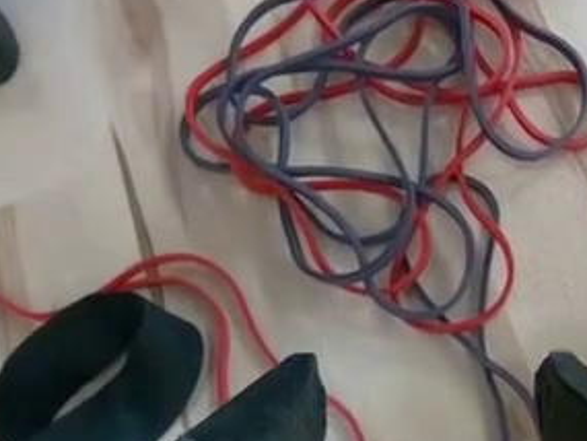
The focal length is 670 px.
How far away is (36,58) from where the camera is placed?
222 millimetres

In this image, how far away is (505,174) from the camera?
177mm

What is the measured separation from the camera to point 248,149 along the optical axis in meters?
0.19

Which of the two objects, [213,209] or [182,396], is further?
[213,209]

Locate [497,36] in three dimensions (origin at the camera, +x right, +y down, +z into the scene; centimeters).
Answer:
(5.8, -5.2, 18.7)

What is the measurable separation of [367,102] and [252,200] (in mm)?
43

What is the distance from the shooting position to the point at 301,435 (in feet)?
0.28

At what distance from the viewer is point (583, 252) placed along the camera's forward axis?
0.17 meters

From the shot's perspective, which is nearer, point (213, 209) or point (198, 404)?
point (198, 404)

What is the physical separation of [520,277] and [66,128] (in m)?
0.14

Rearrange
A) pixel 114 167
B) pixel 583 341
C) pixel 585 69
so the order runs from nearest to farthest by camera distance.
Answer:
pixel 583 341 < pixel 585 69 < pixel 114 167

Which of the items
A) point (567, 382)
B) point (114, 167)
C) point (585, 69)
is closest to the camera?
point (567, 382)

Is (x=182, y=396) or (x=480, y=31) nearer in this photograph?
(x=182, y=396)

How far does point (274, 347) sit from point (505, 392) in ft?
0.20

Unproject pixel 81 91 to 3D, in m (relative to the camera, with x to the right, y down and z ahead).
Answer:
(-0.063, -0.038, 0.214)

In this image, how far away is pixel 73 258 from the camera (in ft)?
0.63

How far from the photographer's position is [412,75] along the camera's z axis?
0.19 m

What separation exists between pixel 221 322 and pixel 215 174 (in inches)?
1.70

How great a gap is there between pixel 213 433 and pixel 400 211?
0.11 m

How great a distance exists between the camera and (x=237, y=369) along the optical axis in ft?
0.56

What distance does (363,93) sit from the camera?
0.19m

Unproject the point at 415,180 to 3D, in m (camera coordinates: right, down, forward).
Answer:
(0.034, -0.011, 0.181)

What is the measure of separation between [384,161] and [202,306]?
2.46 inches
